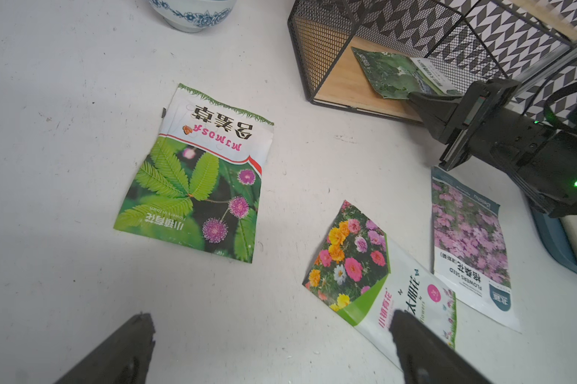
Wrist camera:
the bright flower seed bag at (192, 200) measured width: 0.10 m
